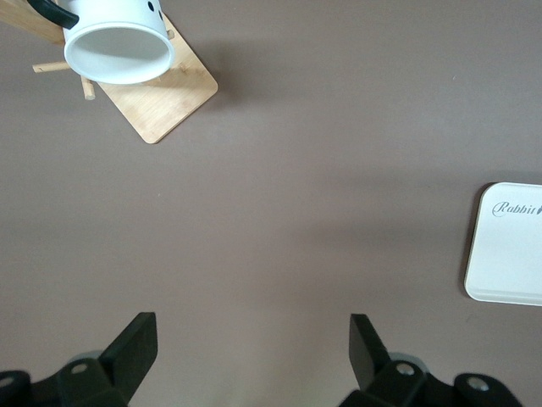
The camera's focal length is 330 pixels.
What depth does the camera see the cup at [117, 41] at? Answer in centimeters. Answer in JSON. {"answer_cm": 31.4}
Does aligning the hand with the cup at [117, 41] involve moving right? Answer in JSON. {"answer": false}
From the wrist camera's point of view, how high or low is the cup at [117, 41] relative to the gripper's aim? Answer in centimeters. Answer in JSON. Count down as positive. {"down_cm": -20.8}
